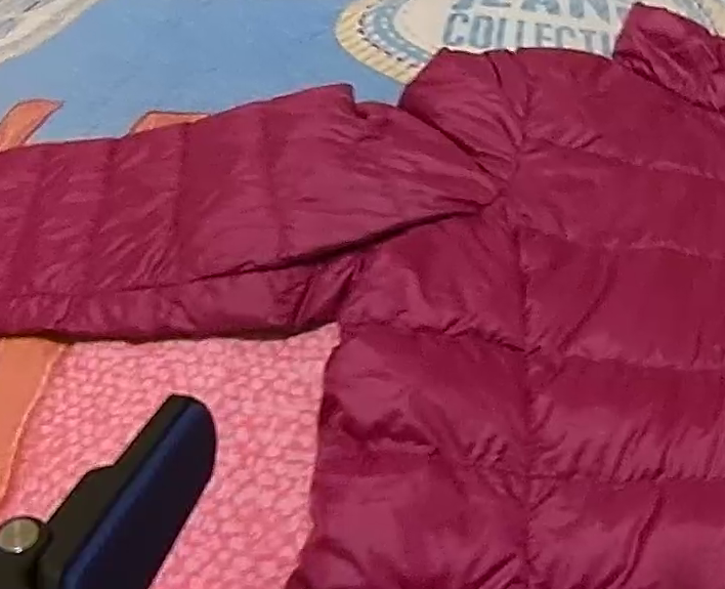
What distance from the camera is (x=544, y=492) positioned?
0.171m

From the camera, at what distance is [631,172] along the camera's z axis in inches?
10.49

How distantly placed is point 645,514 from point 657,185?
0.536 ft

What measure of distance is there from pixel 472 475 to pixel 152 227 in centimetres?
17.0

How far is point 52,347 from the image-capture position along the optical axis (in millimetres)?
233

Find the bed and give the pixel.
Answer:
(115,444)

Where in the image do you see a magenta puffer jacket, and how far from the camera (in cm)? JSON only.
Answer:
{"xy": [675, 341], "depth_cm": 20.1}

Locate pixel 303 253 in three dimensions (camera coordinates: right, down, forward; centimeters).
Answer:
(-2.2, -1.5, 23.6)

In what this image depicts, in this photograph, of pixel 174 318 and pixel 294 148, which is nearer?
pixel 174 318

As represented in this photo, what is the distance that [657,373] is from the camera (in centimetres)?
19.1

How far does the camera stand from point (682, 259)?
0.231 meters

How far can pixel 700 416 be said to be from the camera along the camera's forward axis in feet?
0.578

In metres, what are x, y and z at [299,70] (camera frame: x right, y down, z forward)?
(-0.043, -0.141, 0.382)

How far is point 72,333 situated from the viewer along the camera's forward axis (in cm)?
23.3

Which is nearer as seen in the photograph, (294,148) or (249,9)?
(294,148)

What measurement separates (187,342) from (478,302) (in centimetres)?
10.8

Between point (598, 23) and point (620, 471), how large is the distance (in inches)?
14.60

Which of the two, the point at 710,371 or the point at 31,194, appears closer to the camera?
the point at 710,371

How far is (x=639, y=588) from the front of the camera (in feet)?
0.477
